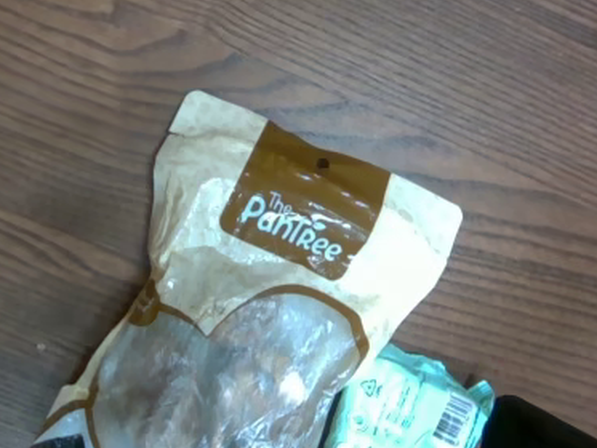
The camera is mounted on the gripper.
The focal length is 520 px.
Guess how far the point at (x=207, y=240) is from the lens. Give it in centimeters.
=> Roughly 24.4 centimetres.
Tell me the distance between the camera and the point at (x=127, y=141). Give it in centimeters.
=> It's 26.2 centimetres away.
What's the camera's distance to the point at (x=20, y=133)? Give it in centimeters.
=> Close to 25.0 centimetres.
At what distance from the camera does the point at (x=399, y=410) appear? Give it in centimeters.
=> Roughly 27.7 centimetres from the viewpoint.
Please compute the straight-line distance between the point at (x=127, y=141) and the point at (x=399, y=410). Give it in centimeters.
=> Straight line: 19.9 centimetres.
